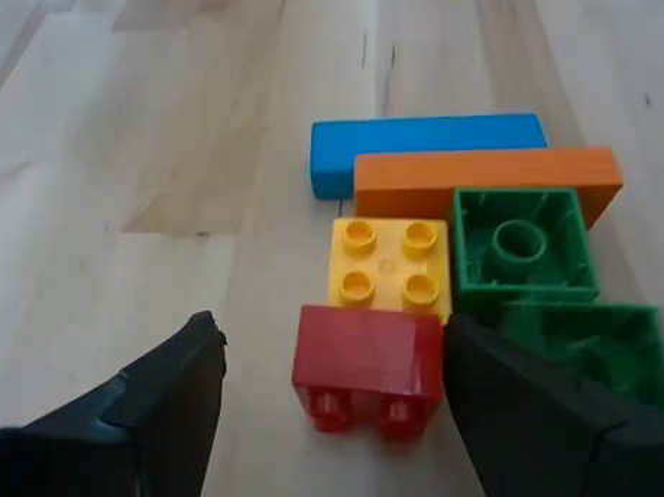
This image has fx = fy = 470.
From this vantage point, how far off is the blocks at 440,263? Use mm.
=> 126 mm.
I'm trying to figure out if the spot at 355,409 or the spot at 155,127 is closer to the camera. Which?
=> The spot at 355,409.
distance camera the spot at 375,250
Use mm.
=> 129 mm.
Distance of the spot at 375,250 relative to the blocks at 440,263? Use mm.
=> 17 mm.
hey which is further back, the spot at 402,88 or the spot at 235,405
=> The spot at 402,88.
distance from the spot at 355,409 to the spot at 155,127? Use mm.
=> 142 mm.
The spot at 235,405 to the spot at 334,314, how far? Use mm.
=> 45 mm.
